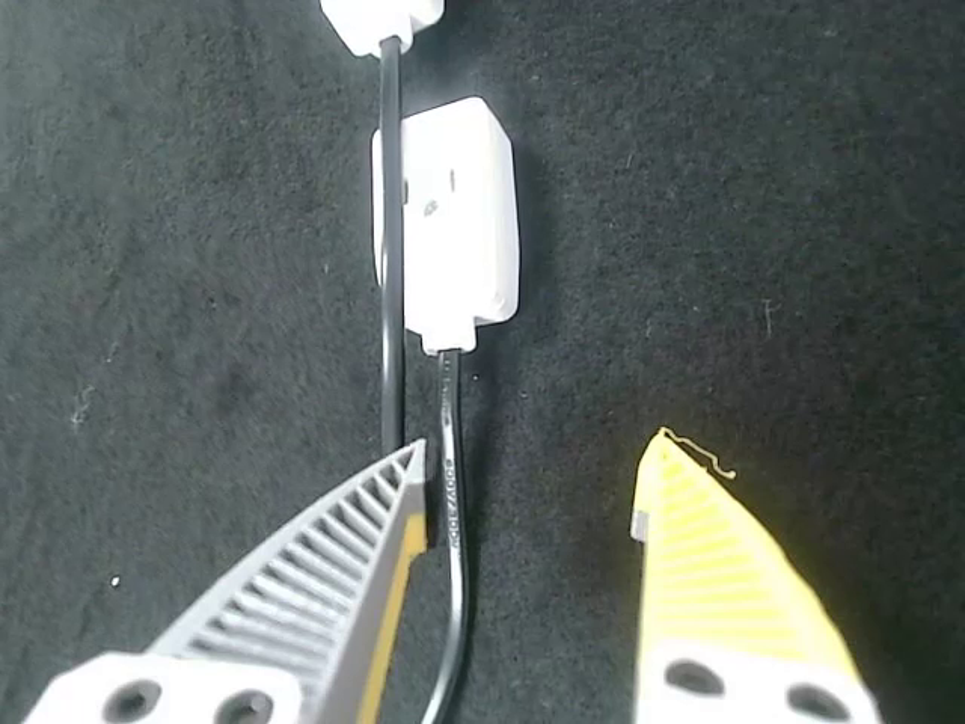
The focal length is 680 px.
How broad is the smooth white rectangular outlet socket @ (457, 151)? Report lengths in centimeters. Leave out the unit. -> 2.6
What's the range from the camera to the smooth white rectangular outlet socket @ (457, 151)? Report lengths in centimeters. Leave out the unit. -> 15.2
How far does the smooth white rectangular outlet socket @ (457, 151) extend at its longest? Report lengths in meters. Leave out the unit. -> 0.056
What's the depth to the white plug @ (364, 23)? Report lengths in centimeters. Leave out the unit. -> 17.4
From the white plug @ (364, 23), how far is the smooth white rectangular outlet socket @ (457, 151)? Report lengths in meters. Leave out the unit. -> 0.050
